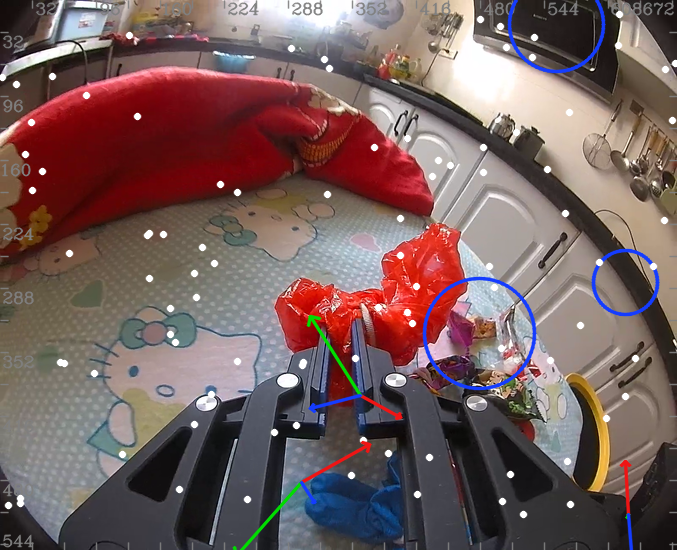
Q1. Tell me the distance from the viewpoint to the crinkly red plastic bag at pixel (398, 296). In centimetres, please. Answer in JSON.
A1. {"answer_cm": 14.6}

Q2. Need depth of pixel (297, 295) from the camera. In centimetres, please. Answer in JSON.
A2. {"answer_cm": 13.1}

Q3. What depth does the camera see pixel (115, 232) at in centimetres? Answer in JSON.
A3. {"answer_cm": 15.7}

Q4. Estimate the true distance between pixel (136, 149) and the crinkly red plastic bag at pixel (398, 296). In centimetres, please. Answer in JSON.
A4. {"answer_cm": 23.5}

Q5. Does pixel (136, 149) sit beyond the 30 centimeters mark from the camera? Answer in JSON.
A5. {"answer": false}

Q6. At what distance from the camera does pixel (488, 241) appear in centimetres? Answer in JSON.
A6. {"answer_cm": 72.9}

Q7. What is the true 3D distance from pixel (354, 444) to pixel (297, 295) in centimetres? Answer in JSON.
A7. {"answer_cm": 9.3}

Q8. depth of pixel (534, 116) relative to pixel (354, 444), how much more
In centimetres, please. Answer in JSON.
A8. {"answer_cm": 73.2}

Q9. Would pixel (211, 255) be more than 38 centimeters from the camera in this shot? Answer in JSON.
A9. {"answer": false}

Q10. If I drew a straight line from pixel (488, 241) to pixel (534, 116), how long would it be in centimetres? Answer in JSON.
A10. {"answer_cm": 86.4}

